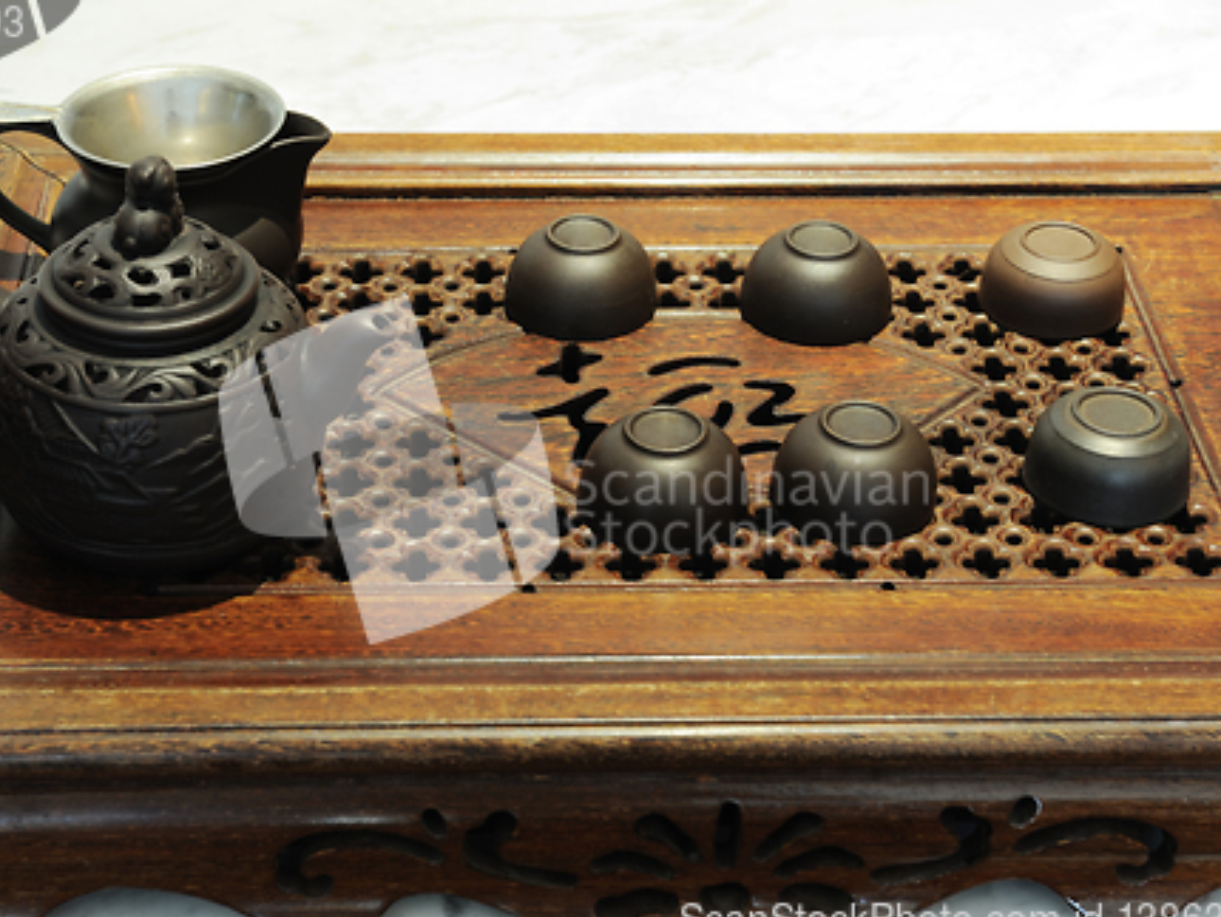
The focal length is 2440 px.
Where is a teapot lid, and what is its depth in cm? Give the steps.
Pixel: (149, 273)
Endpoints: (41, 285), (256, 265)
Size in the image = √((256 − 41)² + (285 − 265)²) = 216 px
Actual size ≈ 6.9 cm
Depth = focal length × actual size / size in the image = 2440 × 6.9 / 216 = 77.9 cm
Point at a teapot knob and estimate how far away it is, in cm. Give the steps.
Pixel: (149, 208)
Endpoints: (137, 256), (160, 157)
Size in the image = √((160 − 137)² + (256 − 157)²) = 102 px
Actual size ≈ 3.2 cm
Depth = focal length × actual size / size in the image = 2440 × 3.2 / 102 = 76.5 cm
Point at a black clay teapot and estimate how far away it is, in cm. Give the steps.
Pixel: (112, 381)
Endpoints: (123, 569), (129, 171)
Size in the image = √((129 − 123)² + (569 − 171)²) = 398 px
Actual size ≈ 12.7 cm
Depth = focal length × actual size / size in the image = 2440 × 12.7 / 398 = 77.9 cm
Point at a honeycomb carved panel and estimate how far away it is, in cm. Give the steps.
Pixel: (751, 410)
Endpoints: (350, 418), (1211, 461)
Size in the image = √((1211 − 350)² + (461 − 418)²) = 862 px
Actual size ≈ 32.3 cm
Depth = focal length × actual size / size in the image = 2440 × 32.3 / 862 = 91.4 cm
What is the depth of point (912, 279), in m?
0.983
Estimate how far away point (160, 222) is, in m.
0.774
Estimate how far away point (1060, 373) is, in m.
0.928
